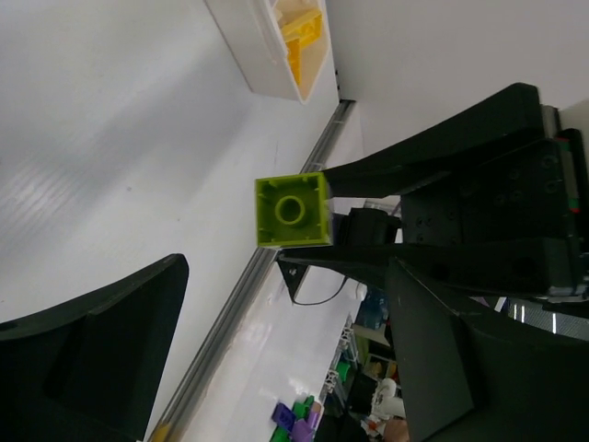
What is the Euclidean distance between the long narrow white plastic tray at (248, 51) and point (189, 385)?
A) 27 in B) 14 in

B)

Looking at this photo, what's the depth of the long narrow white plastic tray at (248, 51)?
A) 13 in B) 24 in C) 41 in D) 8 in

A)

In this picture, how far from the camera is point (189, 385)?
A) 15 in B) 10 in

A)

What is the direct line distance between point (406, 145) and point (57, 31)?
A) 8 in B) 6 in

A)

How far is point (78, 393) away from point (177, 404)?
A) 21 in B) 13 in

B)

the depth at point (78, 393)?
A) 6 in B) 3 in C) 4 in D) 9 in

B)

